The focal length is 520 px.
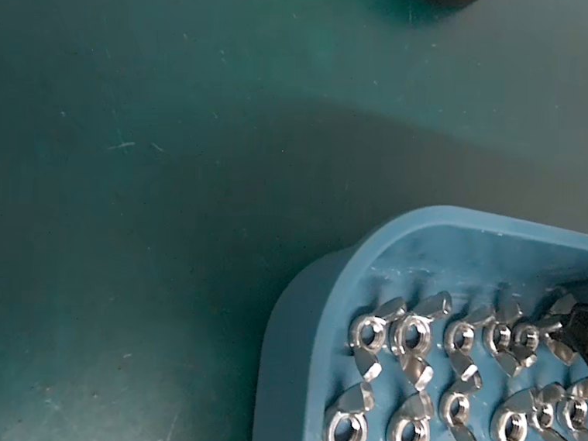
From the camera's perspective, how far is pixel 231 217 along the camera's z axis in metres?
0.19

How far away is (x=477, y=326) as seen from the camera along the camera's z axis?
0.23 m

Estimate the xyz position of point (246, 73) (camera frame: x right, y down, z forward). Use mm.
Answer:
(-16, -49, 200)

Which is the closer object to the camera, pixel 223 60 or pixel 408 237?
pixel 408 237

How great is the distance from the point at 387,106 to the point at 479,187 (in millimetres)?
61

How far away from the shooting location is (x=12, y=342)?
0.16 m

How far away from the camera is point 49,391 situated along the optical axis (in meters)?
0.16

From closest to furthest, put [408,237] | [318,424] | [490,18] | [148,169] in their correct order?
1. [318,424]
2. [408,237]
3. [148,169]
4. [490,18]

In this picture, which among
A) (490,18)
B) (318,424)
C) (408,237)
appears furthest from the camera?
(490,18)

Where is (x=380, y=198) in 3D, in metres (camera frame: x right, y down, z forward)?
(0.038, -0.008, 0.220)

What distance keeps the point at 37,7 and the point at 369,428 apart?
0.582 feet

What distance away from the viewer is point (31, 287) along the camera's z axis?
163 millimetres

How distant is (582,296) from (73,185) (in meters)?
0.23

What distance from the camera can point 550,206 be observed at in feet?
0.88

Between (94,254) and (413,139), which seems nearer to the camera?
(94,254)

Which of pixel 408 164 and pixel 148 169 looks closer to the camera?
pixel 148 169

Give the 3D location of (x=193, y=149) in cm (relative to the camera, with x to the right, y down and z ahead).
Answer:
(-3.4, -2.2, 18.9)

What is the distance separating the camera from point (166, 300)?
179 mm

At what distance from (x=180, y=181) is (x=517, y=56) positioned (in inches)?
7.25

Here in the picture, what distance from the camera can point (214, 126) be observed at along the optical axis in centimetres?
19.3

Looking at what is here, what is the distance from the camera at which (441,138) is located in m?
0.24

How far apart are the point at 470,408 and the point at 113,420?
0.15 meters

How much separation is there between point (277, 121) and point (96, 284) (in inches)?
3.32
